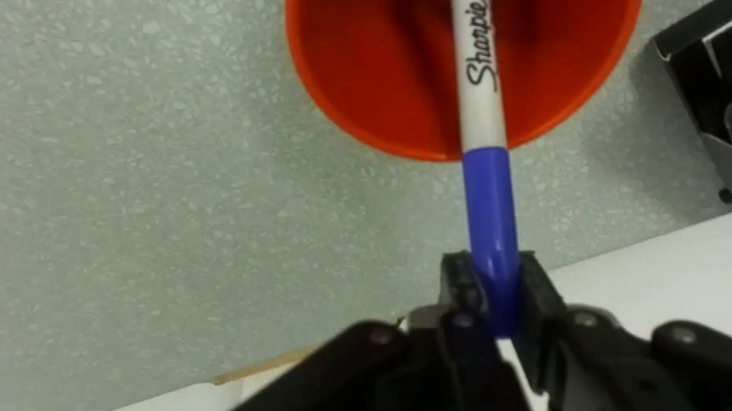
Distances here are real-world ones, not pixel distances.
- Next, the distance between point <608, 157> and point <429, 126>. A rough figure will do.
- 15 centimeters
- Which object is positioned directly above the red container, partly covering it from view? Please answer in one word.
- Marker
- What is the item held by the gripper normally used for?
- Writing or drawing
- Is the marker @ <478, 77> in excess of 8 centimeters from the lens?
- yep
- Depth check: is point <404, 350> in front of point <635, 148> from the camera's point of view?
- yep
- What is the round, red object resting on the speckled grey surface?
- It is a red container that resembles a bowl or a cup.
